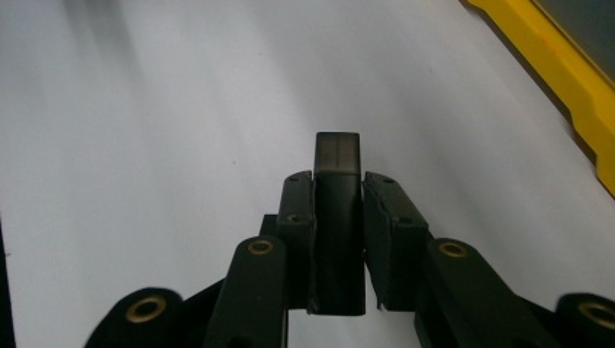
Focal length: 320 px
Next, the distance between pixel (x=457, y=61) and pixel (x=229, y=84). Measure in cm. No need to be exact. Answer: 14 cm
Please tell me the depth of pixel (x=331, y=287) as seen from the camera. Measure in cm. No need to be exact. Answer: 8 cm
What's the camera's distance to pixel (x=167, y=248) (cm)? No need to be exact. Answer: 17 cm
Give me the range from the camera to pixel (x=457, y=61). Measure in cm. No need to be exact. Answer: 19 cm
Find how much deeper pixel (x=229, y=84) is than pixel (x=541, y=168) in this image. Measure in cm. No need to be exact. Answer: 3 cm
